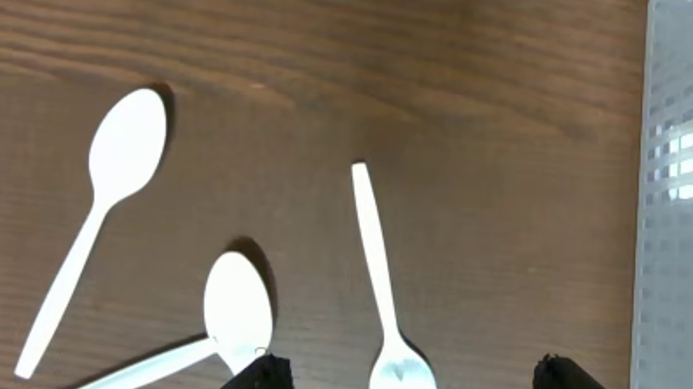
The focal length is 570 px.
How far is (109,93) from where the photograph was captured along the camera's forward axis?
0.341 meters

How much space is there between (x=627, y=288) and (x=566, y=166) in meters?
0.082

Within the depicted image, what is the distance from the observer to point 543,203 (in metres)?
0.331

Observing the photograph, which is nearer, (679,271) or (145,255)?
(679,271)

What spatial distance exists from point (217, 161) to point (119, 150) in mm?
53

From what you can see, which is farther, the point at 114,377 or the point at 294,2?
the point at 294,2

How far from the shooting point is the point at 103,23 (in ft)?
1.133

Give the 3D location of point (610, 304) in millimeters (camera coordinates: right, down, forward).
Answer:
(158, 66, 324)

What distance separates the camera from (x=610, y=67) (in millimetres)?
339

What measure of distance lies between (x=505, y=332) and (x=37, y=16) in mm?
328

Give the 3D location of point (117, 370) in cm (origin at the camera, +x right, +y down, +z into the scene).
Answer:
(-12.4, 9.7, 32.6)

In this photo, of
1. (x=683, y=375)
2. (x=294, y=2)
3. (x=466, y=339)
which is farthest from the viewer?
(x=294, y=2)

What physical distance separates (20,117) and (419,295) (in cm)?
24.9

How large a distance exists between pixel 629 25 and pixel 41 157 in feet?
1.187

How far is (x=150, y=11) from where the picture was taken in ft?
1.134

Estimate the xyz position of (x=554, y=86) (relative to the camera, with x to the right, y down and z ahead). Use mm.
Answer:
(129, -67, 338)

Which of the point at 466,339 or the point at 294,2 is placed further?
the point at 294,2

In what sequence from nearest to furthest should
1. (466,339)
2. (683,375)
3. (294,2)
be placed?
(683,375) → (466,339) → (294,2)

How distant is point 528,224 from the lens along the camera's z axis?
330 millimetres

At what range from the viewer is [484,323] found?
0.324 meters

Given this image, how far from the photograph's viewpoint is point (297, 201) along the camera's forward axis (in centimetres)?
33.3

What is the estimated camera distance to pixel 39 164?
0.337m

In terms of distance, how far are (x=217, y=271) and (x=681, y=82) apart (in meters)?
0.269
